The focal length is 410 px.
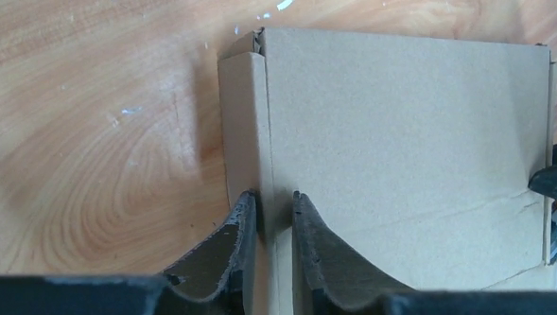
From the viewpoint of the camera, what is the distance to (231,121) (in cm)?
15.7

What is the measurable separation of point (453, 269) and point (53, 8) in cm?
20.5

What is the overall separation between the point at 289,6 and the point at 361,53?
38 mm

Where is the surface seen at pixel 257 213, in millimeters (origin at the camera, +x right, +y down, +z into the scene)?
(-8, 20, 148)

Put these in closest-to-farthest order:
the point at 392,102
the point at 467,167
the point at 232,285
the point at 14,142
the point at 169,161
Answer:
the point at 232,285, the point at 14,142, the point at 169,161, the point at 392,102, the point at 467,167

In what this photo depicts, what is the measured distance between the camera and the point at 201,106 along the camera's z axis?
0.159 m

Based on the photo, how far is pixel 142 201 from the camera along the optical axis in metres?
0.151

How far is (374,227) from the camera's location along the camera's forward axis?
0.571 ft

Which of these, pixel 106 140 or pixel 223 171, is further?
pixel 223 171

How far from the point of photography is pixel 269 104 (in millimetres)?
146

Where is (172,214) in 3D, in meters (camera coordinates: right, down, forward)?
(-0.041, 0.022, 0.157)

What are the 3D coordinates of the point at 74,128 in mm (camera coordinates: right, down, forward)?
(-68, -10, 137)

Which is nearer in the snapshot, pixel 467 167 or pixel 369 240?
pixel 369 240

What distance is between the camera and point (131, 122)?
146 millimetres

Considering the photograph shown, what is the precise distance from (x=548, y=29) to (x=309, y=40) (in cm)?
23.1

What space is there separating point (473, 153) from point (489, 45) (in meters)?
0.056

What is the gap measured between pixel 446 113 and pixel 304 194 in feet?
0.305

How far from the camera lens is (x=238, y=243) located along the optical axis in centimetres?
9.6

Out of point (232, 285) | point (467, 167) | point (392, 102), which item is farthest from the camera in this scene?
point (467, 167)

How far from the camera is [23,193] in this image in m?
0.131

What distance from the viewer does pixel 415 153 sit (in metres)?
0.184

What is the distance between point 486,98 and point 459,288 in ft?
0.323

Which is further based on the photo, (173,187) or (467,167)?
(467,167)
